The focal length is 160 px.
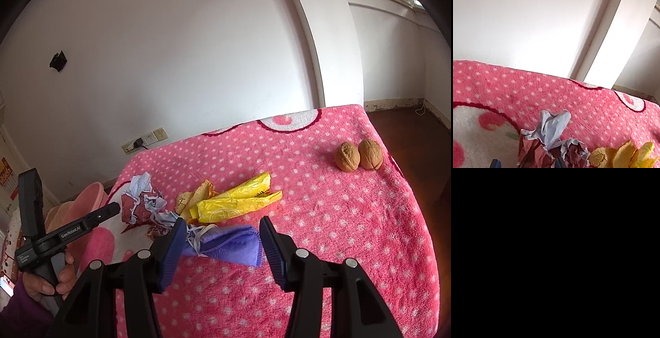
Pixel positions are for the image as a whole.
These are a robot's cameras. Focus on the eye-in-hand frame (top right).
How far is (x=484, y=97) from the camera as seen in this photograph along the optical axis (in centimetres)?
19.9

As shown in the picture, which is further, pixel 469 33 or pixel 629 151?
pixel 469 33

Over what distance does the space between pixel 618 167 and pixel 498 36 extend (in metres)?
0.860

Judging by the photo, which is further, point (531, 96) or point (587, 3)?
point (587, 3)

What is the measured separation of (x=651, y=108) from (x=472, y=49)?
888 mm

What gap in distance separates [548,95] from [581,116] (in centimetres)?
6.1

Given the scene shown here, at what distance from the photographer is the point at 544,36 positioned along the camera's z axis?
939mm

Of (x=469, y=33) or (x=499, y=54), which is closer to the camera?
(x=469, y=33)

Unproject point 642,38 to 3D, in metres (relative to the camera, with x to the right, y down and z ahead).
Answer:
(0.754, -0.434, 1.259)

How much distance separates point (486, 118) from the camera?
178 mm

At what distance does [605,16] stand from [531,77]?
2.767 ft

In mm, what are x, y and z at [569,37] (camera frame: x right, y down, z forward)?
(88, -288, 989)

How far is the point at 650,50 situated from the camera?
136.4cm

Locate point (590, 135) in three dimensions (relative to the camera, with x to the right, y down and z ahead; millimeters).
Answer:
(51, 72, 225)

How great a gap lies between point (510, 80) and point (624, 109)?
0.766 ft

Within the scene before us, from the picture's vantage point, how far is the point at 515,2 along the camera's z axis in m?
0.768

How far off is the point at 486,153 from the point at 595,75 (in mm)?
1003

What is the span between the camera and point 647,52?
1375 millimetres

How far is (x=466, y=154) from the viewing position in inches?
5.17

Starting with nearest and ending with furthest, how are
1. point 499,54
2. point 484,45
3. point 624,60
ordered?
point 484,45 < point 499,54 < point 624,60

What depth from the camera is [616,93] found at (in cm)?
34.3

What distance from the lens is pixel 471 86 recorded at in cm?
20.4

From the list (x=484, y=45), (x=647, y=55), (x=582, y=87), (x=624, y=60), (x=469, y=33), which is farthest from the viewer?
(x=647, y=55)
